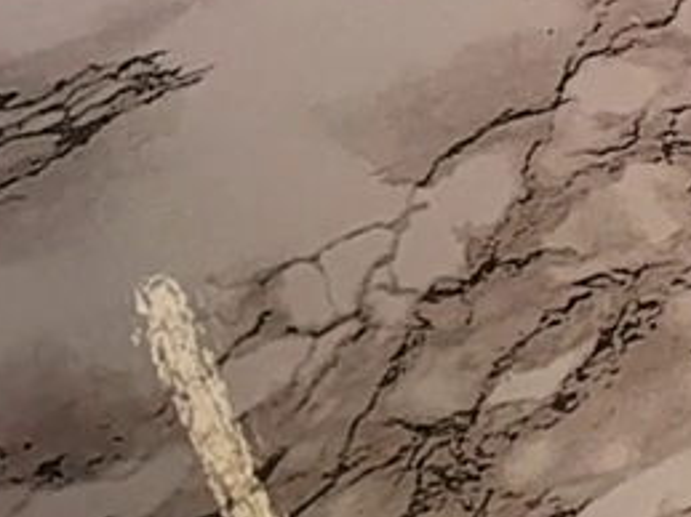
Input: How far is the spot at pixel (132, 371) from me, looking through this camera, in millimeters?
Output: Depth: 143 mm.
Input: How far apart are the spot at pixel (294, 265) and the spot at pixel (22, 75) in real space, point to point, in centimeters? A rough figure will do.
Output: roughly 7 cm
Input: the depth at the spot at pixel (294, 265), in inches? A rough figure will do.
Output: That's 6 in.
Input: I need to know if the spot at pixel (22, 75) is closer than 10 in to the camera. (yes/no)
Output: yes
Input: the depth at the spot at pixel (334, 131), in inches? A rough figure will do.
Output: Approximately 7 in.
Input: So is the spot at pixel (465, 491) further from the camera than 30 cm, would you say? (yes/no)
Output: no
